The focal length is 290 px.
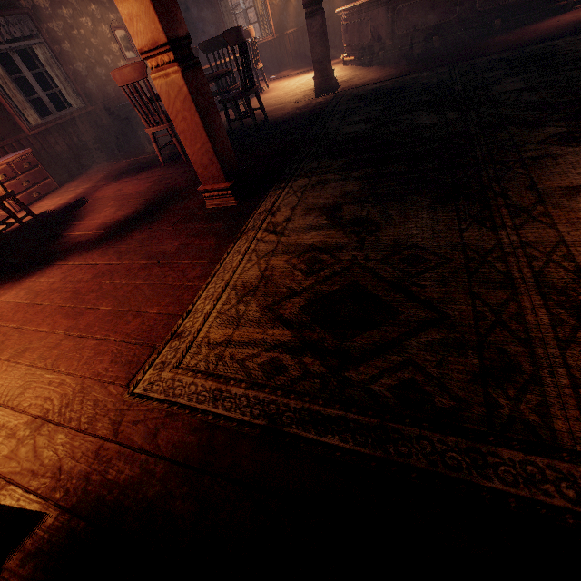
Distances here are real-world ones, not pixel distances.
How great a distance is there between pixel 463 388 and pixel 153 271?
2116 millimetres

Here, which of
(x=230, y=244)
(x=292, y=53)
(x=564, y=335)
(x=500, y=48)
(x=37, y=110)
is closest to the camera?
(x=564, y=335)

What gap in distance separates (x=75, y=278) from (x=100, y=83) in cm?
661

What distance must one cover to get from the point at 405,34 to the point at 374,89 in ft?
8.65

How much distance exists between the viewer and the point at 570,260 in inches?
51.4

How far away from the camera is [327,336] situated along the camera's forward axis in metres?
1.35

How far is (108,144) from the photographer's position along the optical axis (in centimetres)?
675

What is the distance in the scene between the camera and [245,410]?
1.20 m

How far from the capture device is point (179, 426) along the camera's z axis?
1244 millimetres

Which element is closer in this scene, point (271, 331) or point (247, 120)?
point (271, 331)

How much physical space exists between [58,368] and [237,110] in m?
4.57

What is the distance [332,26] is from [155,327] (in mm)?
10071

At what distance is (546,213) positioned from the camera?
1550 millimetres

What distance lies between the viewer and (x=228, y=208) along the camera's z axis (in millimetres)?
2730

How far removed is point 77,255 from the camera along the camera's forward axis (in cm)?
285

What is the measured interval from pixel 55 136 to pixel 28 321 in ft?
18.2

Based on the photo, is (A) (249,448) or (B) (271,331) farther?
(B) (271,331)

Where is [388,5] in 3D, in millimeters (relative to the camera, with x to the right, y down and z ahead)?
(1873, -5411, 5523)

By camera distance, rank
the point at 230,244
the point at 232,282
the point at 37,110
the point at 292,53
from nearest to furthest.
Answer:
the point at 232,282 → the point at 230,244 → the point at 37,110 → the point at 292,53

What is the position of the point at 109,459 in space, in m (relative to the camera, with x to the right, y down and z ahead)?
(-0.75, 0.70, 1.20)

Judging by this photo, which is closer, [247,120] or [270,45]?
[247,120]

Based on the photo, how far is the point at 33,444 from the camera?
1359 millimetres

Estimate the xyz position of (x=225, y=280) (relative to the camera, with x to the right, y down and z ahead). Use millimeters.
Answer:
(-420, -68, 1880)
